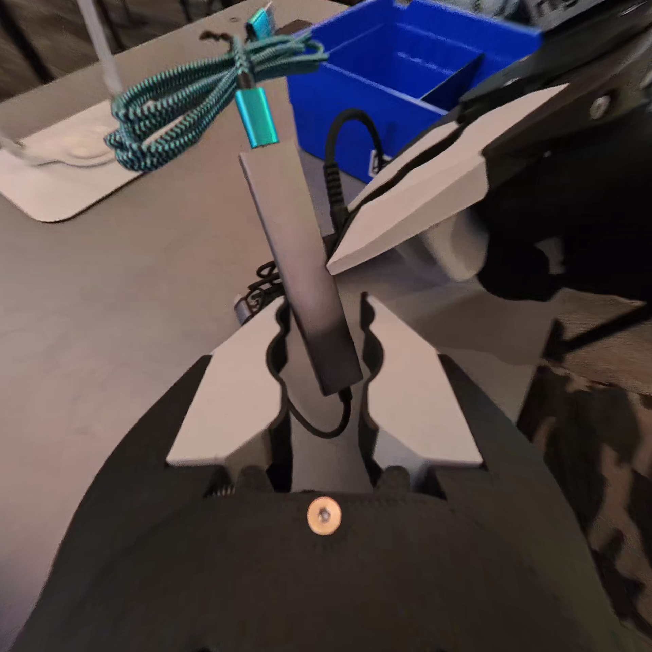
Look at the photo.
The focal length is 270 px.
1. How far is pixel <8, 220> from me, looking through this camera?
29.6 cm
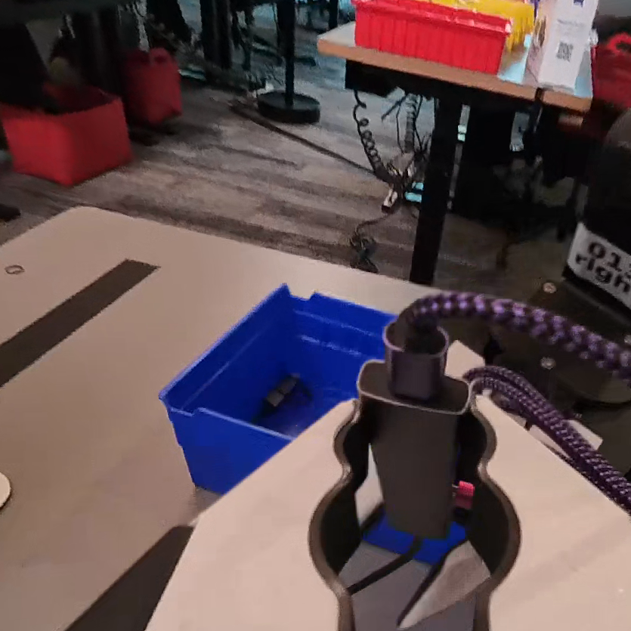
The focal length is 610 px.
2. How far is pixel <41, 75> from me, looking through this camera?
312.2 cm
